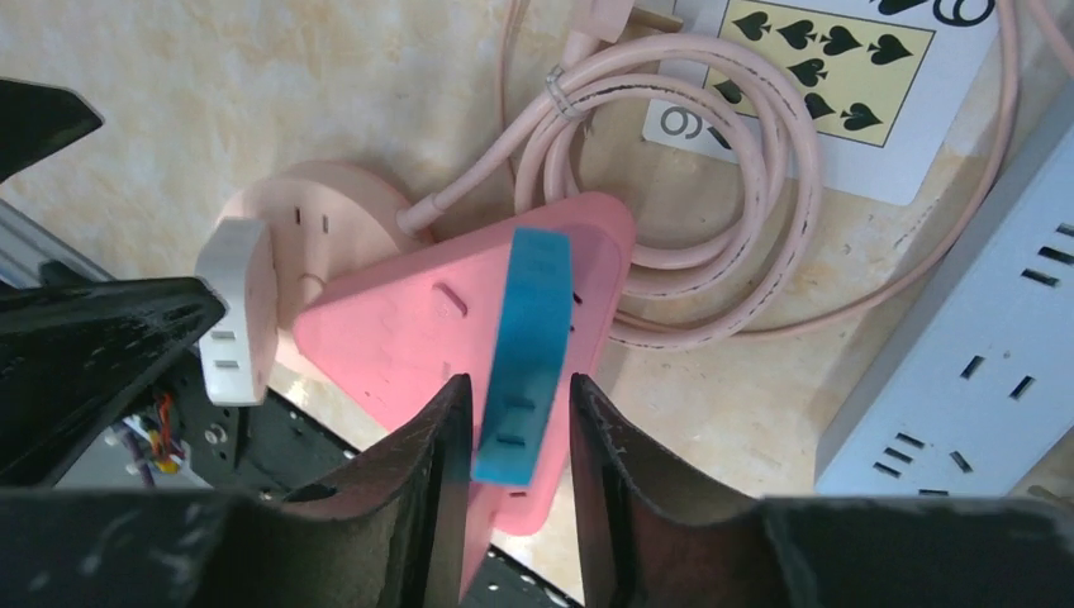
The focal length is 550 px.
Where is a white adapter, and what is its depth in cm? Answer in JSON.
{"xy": [236, 269], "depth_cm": 18.7}
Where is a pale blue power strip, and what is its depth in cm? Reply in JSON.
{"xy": [538, 291], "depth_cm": 12.7}
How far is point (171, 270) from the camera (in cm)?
34.0
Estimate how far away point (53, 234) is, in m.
0.388
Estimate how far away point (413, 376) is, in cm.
20.6
